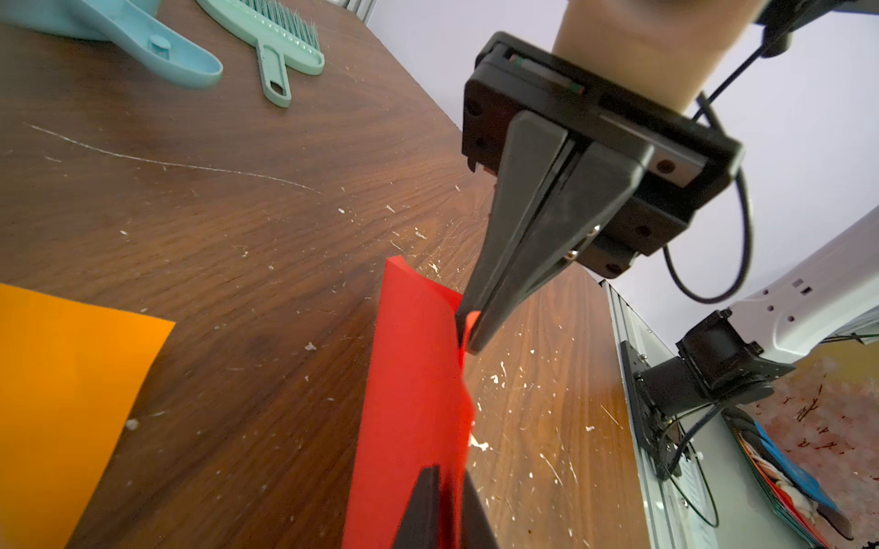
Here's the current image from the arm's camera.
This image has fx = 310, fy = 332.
If you counted objects on each side of the photo's vertical midline, which side's count, left or right, would leave out the blue dustpan at (120,21)?
Answer:
right
Comparing closeness to the camera, which of these claims is a mistake: the blue dustpan at (120,21) is nearer or the green hand brush at (261,21) is nearer?
Answer:
the green hand brush is nearer
If the blue dustpan at (120,21) and the green hand brush at (261,21) were lined up directly in front of the lens without changing how far each is from it, which would be at least partly hidden, the blue dustpan at (120,21) or the green hand brush at (261,21)?
Answer:
the green hand brush
